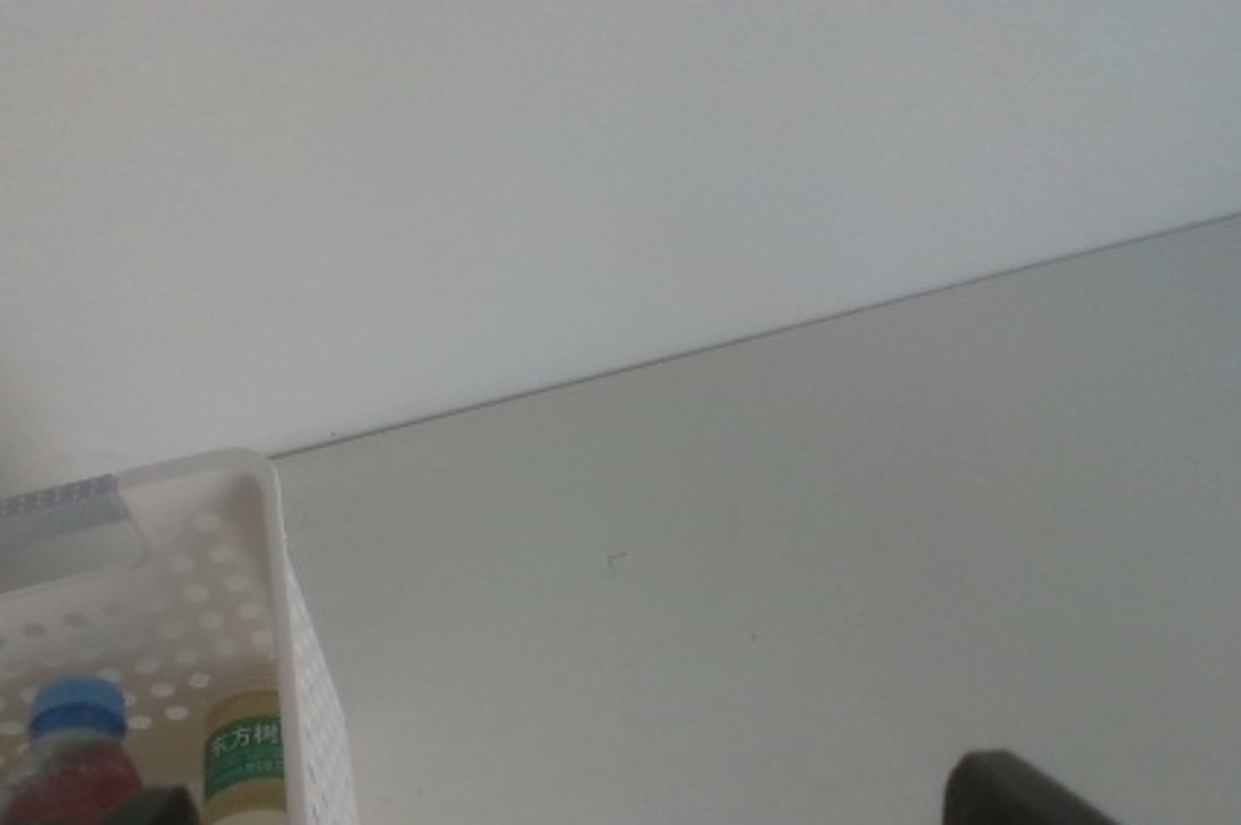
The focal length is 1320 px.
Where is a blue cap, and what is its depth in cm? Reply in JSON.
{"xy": [83, 700], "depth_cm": 47.2}
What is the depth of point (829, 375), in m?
0.652
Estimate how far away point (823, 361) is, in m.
0.661
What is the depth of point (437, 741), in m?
0.548
